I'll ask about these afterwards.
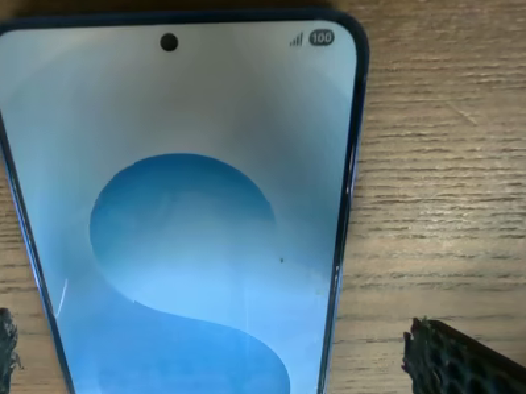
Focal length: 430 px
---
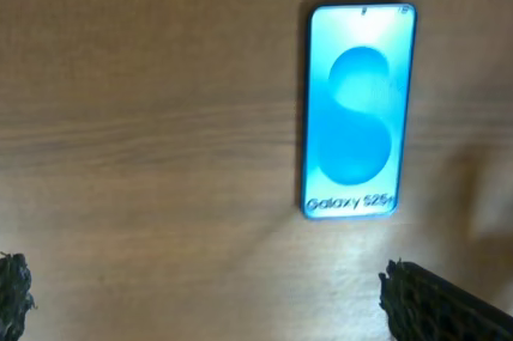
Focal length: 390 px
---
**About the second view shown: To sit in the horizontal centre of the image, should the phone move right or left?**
left

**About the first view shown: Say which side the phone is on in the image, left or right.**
left

